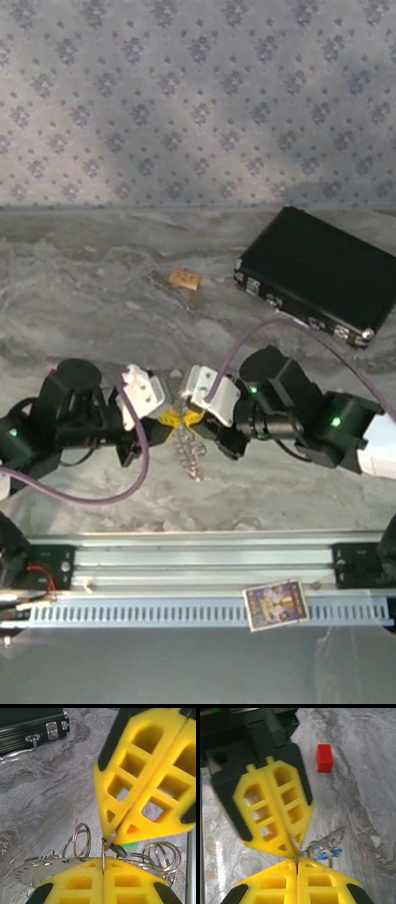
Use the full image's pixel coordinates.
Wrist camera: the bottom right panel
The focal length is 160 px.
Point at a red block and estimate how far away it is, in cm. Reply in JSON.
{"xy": [325, 758], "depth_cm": 34.1}
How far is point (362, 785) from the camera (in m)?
0.347
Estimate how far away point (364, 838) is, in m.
0.287
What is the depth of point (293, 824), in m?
0.097
